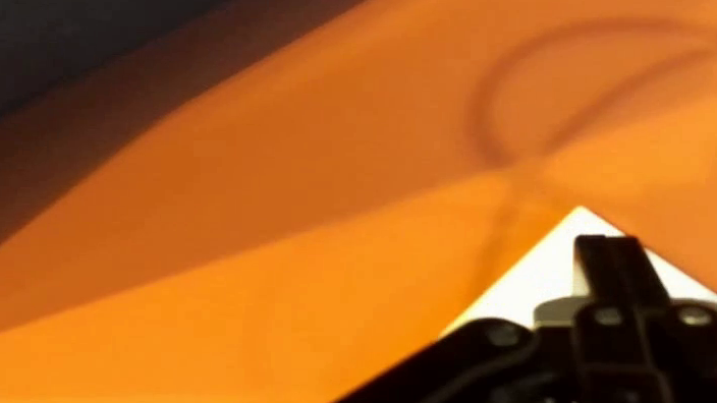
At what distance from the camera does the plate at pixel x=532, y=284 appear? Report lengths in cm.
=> 22.1
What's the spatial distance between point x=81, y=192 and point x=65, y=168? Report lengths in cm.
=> 1.3
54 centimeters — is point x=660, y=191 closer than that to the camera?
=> Yes.
